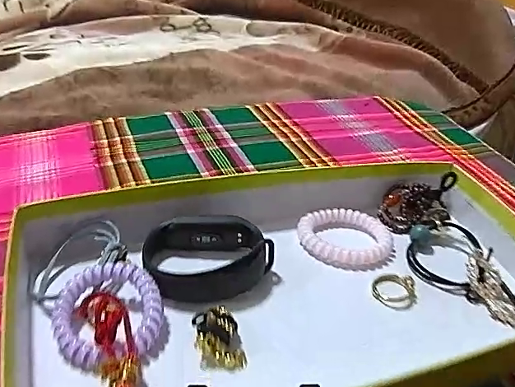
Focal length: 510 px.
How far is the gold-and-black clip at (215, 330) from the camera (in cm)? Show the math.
True size ≈ 2.8 cm
Endpoints: (209, 309), (226, 370)
Apparent size = √((226 - 209)² + (370 - 309)²) = 63 px
Depth = focal length · true size / apparent size = 510 · 2.8 / 63 = 22.7 cm
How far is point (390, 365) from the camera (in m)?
0.23
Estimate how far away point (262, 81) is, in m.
0.68
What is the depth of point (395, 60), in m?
0.81
